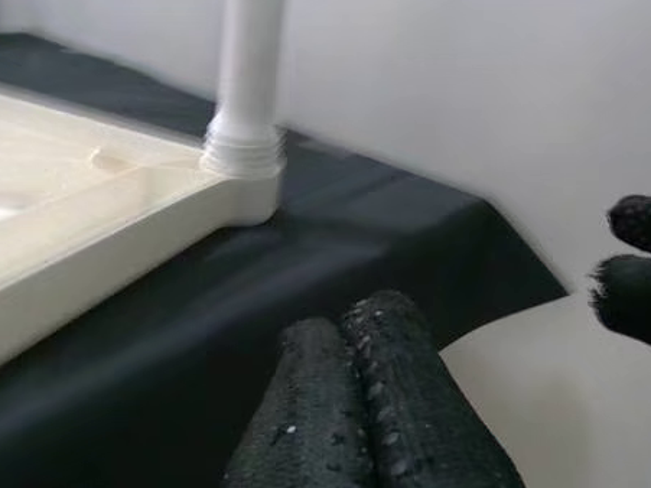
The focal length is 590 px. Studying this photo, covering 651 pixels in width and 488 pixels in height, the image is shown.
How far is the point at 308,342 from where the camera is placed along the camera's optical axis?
0.085m

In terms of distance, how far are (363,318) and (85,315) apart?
0.269m

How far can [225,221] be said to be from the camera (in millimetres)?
461

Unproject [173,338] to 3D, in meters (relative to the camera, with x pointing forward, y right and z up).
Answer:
(0.312, -0.082, -0.051)

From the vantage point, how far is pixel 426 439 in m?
0.061

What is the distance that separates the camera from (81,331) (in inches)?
12.05

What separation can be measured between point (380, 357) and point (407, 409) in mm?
12

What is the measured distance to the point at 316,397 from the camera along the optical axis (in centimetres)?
6.9

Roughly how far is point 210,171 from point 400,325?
1.325 feet

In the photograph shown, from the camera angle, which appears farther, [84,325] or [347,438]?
[84,325]

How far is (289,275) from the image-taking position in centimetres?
39.9

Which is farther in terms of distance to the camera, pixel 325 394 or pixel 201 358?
pixel 201 358

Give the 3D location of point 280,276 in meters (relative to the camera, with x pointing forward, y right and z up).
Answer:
(0.395, -0.030, -0.022)

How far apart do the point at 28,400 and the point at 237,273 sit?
0.161m

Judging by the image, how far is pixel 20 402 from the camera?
25.6cm

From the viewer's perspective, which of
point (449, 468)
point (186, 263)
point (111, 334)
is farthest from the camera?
point (186, 263)

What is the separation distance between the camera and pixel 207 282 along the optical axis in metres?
0.371

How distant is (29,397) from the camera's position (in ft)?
0.847

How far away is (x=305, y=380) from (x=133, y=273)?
30.9 centimetres

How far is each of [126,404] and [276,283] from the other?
136mm

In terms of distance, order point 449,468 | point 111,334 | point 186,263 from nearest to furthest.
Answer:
1. point 449,468
2. point 111,334
3. point 186,263

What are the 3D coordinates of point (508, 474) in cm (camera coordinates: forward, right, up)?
(6.1, 1.9, -2.4)
